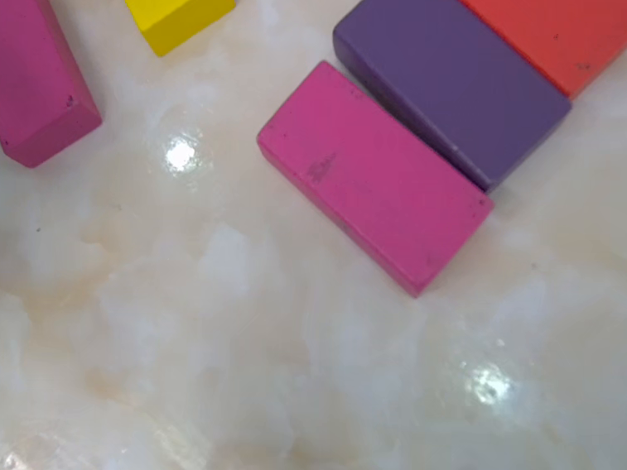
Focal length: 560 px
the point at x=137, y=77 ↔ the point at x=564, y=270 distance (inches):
5.5
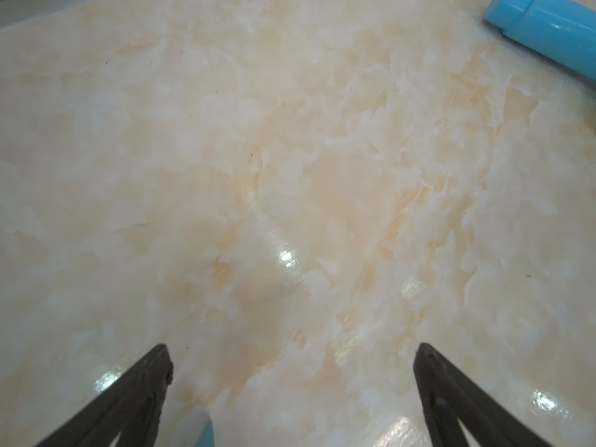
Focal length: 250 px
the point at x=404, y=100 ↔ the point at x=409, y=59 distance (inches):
1.4
